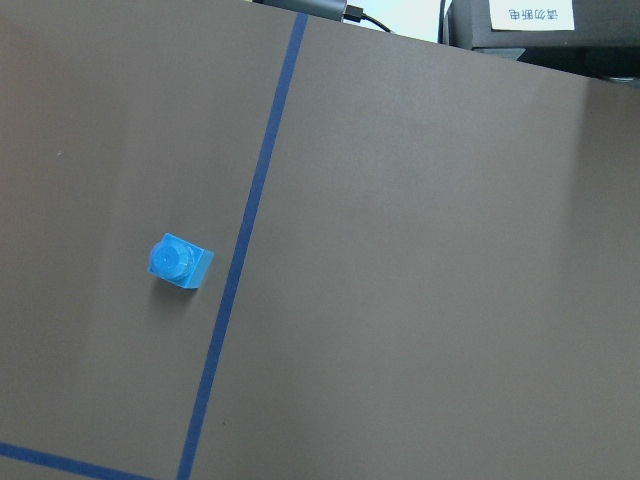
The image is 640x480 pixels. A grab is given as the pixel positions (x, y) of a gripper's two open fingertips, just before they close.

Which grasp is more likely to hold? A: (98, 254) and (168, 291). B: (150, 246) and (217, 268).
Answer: B

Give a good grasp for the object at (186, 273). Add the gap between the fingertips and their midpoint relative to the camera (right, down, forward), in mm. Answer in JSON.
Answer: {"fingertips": [[140, 255], [224, 270]], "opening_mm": 64, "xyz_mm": [-104, 19, 349]}

